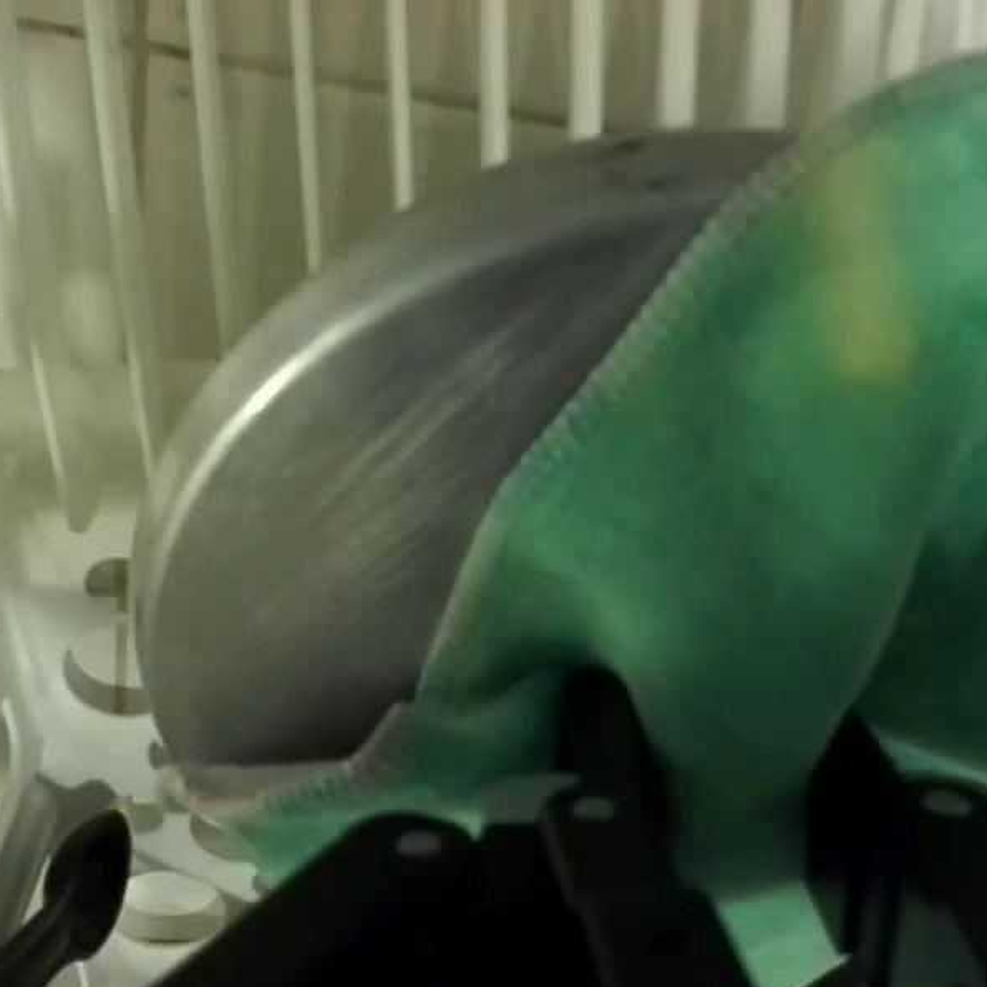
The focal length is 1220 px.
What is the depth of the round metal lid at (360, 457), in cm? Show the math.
Actual size ≈ 10.2 cm
Opposite edges: (165, 745), (572, 146)
Size in pixels = √((572 − 165)² + (745 − 146)²) = 724 px
Depth = focal length × actual size / size in pixels = 1220 × 10.2 / 724 = 17.2 cm
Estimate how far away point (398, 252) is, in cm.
14.4
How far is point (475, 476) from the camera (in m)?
0.152
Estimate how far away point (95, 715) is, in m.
0.274
